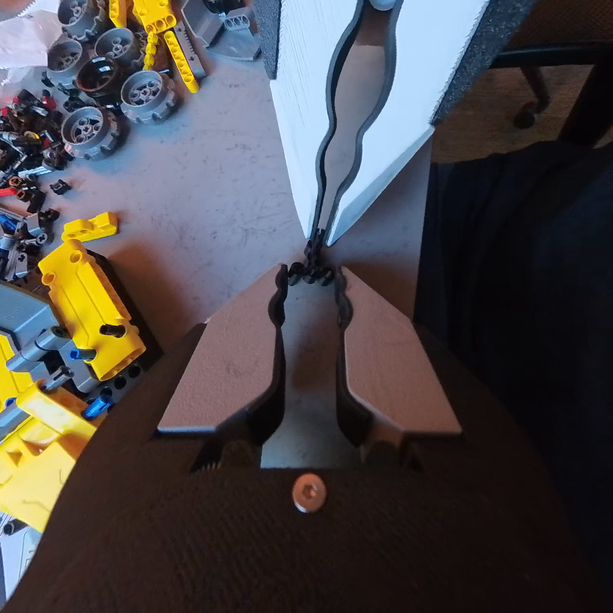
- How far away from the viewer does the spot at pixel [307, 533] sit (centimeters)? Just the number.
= 4.7
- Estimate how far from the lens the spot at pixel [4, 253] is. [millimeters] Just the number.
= 184
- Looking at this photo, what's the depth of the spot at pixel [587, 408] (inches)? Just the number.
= 4.6
